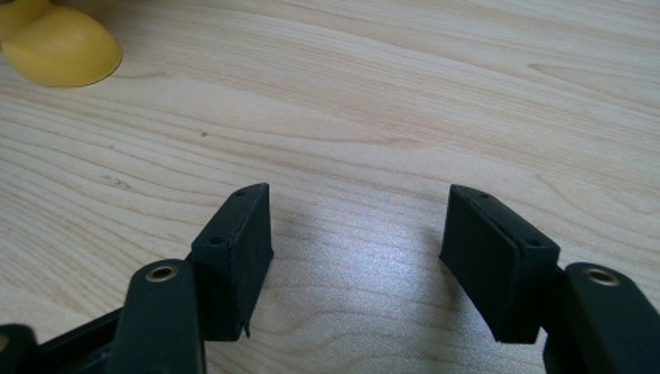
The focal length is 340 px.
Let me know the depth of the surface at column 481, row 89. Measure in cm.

About 14.6 centimeters.

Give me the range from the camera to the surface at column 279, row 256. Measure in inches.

That's 4.3 inches.

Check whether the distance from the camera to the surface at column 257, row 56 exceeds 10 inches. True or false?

false

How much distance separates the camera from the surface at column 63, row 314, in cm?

Depth: 9.8 centimeters.

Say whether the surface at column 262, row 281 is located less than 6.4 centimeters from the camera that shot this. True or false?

false

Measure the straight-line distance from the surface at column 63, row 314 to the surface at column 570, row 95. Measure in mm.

Looks like 203 millimeters.

